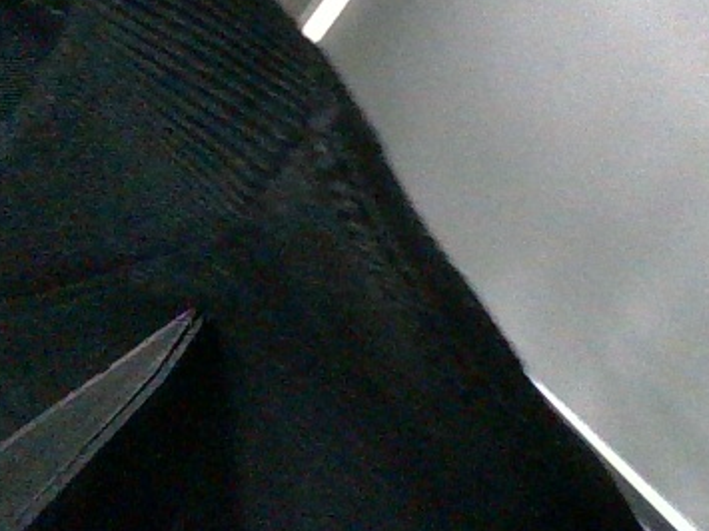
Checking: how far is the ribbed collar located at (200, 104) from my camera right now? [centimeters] 7.6 centimeters, roughly.
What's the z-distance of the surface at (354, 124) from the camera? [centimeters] Roughly 7.2 centimeters.
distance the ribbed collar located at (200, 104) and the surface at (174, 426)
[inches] Somewhere around 1.3 inches.
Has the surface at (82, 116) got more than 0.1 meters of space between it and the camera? No
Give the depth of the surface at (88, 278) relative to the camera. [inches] About 3.9 inches from the camera.
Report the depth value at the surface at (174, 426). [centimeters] Estimated at 8.7 centimeters.
